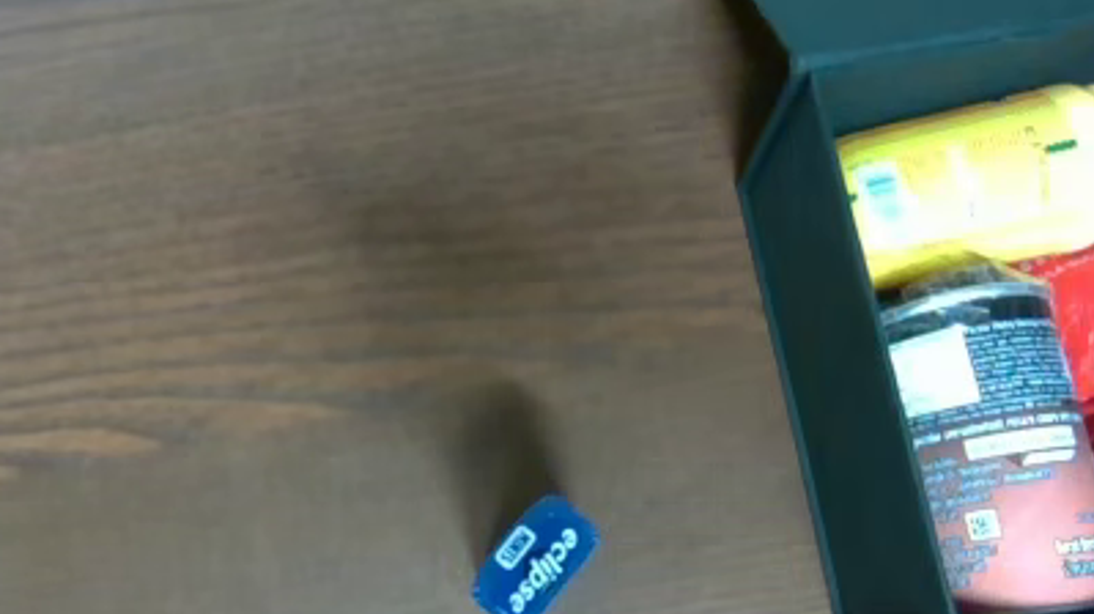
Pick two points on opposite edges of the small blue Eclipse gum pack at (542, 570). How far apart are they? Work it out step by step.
Real span ≈ 2.3 cm
Edges: (503, 538), (564, 588)
Span in the image = √((564 − 503)² + (588 − 538)²) = 79 px
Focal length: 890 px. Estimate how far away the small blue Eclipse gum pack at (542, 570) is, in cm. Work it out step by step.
Distance from the camera = focal length × real span / span in the image = 890 × 2.3 / 79 = 25.9 cm
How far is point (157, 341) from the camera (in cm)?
36.2
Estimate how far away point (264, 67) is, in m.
0.384
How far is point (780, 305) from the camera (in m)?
0.334
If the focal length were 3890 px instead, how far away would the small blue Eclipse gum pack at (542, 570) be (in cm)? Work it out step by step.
Distance from the camera = focal length × real span / span in the image = 3890 × 2.3 / 79 = 113.3 cm
